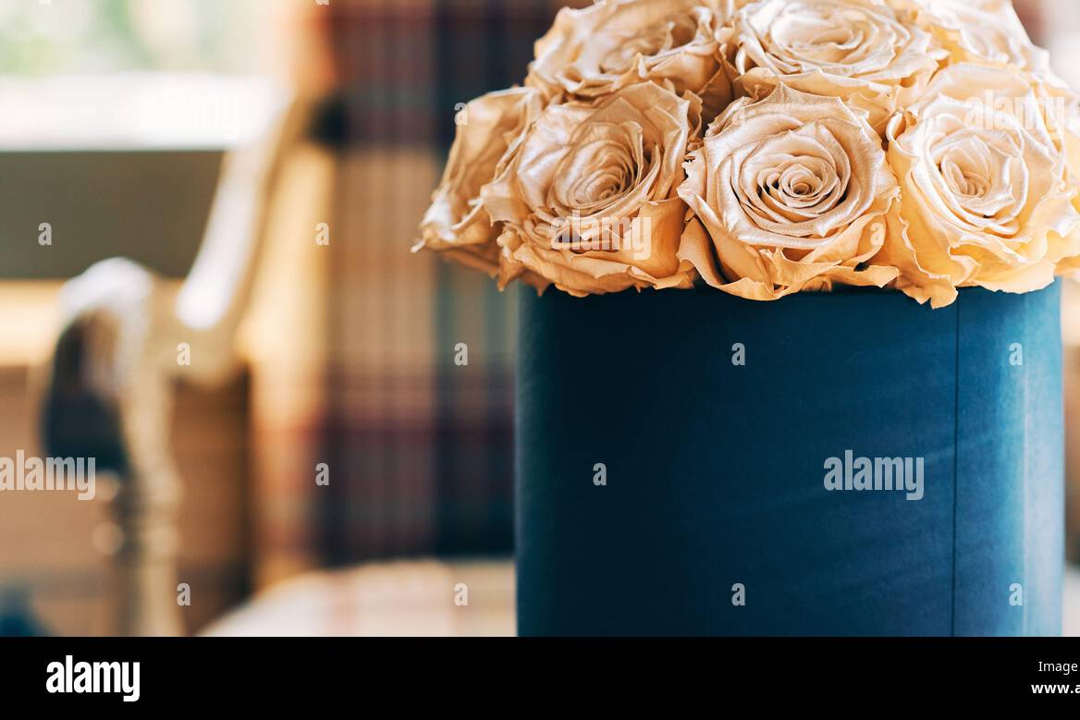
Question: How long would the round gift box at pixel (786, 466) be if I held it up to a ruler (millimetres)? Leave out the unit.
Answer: 183

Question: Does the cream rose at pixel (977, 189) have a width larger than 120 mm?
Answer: nope

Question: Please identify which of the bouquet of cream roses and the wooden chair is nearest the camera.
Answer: bouquet of cream roses

